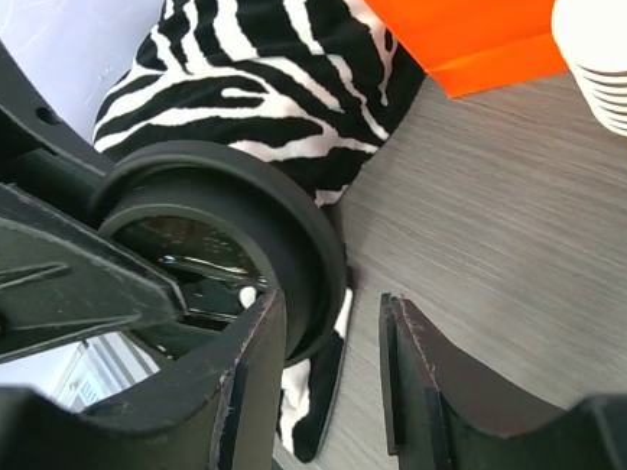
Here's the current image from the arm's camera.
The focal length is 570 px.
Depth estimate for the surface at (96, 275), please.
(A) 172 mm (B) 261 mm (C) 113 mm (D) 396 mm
A
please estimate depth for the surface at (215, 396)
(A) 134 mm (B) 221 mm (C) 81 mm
C
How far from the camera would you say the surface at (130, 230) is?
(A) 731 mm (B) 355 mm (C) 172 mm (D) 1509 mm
C
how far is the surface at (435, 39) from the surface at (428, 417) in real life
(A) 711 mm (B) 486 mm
B
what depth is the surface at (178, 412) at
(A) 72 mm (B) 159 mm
A
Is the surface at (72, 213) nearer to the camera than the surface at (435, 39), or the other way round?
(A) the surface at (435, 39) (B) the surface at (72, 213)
B
